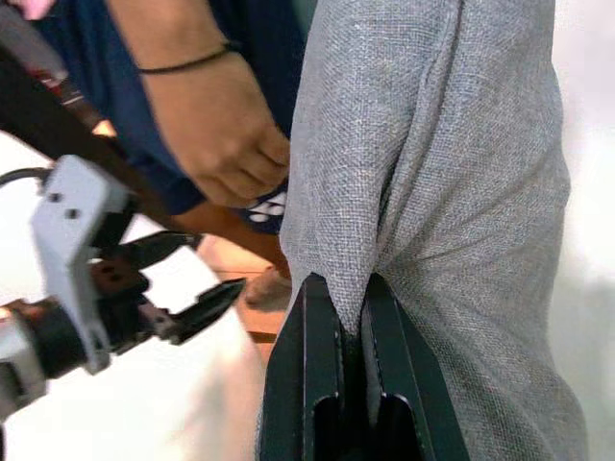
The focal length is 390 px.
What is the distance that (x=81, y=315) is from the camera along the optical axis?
0.215 m

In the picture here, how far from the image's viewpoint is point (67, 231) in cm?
19.3

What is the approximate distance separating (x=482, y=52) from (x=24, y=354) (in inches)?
9.90

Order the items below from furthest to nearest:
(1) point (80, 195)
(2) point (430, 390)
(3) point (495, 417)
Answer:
1. (1) point (80, 195)
2. (3) point (495, 417)
3. (2) point (430, 390)

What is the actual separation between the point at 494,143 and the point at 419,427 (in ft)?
0.238

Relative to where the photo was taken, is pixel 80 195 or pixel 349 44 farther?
pixel 80 195

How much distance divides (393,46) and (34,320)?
0.233 metres

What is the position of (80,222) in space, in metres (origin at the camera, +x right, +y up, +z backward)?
(-0.112, 0.002, -0.192)

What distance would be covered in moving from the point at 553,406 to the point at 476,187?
67 millimetres

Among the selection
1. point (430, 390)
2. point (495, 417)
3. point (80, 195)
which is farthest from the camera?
point (80, 195)

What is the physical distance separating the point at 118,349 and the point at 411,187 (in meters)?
0.221

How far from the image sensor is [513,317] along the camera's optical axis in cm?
11.9

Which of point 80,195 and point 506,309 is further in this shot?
point 80,195

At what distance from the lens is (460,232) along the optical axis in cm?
10.6

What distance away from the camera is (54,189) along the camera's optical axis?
7.71 inches

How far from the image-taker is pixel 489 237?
0.361 ft

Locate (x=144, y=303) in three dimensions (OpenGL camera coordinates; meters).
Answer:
(-0.103, -0.049, -0.246)

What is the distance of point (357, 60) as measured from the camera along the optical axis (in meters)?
0.093

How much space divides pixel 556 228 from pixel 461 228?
0.148ft

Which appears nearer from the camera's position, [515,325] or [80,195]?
[515,325]

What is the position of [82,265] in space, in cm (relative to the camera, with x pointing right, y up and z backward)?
(-11.7, -2.0, -20.1)

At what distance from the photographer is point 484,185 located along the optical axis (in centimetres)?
10.3

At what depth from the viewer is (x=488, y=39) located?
9.3 centimetres
